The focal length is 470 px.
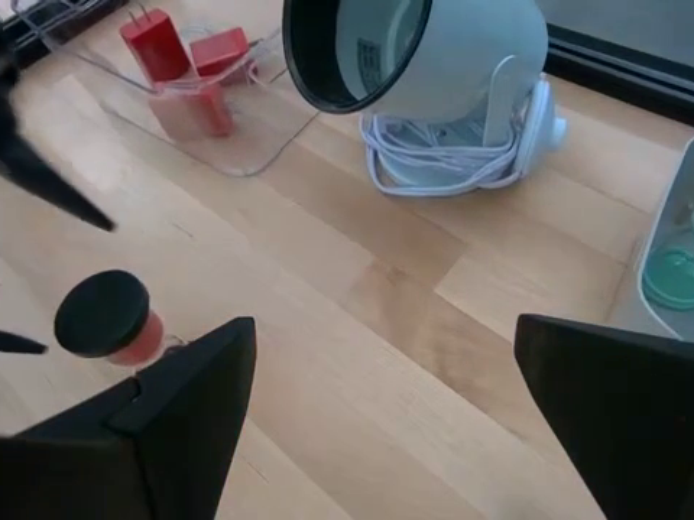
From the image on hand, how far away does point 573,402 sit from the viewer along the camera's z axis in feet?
0.281

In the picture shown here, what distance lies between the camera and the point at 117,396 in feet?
0.224

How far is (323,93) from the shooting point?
278 millimetres

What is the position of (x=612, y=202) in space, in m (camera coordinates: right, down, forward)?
(0.194, -0.042, 0.341)

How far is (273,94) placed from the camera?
1.486 ft

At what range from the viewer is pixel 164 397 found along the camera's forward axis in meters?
0.067

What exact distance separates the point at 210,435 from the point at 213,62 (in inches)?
17.26

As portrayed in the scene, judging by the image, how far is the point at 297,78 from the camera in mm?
278

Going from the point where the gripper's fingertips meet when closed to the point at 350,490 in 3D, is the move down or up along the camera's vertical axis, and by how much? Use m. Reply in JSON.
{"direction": "down", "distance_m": 0.113}

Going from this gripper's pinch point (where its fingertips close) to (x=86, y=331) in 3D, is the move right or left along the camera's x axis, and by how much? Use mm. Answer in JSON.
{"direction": "left", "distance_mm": 137}

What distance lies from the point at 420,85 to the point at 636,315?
160mm

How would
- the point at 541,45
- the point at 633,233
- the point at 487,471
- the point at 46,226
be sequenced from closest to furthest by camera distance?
the point at 487,471 → the point at 541,45 → the point at 633,233 → the point at 46,226

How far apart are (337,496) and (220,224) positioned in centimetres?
22.0

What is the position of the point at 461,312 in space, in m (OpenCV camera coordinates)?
(0.076, 0.035, 0.313)

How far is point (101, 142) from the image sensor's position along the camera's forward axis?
449 millimetres

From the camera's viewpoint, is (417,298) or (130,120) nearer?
(417,298)

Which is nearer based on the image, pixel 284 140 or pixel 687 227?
pixel 687 227

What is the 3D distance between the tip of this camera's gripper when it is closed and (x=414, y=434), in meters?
0.191

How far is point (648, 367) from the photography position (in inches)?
2.73

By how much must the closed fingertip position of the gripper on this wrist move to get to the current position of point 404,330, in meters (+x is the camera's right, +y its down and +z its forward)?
(0.027, 0.028, 0.203)

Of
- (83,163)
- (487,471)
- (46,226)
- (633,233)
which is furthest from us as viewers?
(83,163)

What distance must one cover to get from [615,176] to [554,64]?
0.126 meters

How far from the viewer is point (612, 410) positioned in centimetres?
7.5

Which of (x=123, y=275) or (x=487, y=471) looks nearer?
(x=123, y=275)

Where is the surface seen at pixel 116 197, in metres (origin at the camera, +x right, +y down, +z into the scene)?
(-0.201, -0.055, 0.409)

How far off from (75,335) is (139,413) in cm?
19.3

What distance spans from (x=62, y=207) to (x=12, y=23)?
47.7 cm
